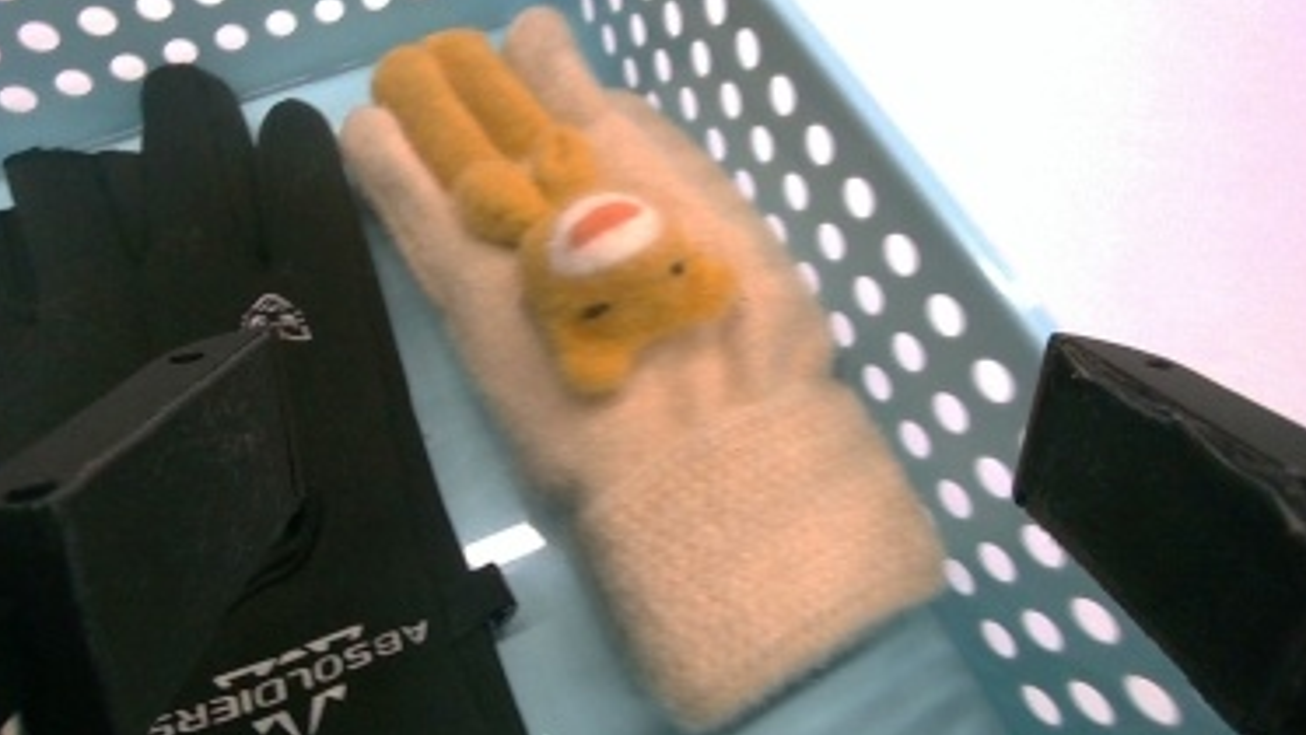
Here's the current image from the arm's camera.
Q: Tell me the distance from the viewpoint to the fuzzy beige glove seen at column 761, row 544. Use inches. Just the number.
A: 6.0
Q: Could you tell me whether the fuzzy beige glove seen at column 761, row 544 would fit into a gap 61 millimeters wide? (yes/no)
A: No
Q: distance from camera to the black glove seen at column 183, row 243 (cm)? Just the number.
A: 17.7
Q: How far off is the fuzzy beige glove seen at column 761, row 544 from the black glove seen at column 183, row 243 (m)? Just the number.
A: 0.147
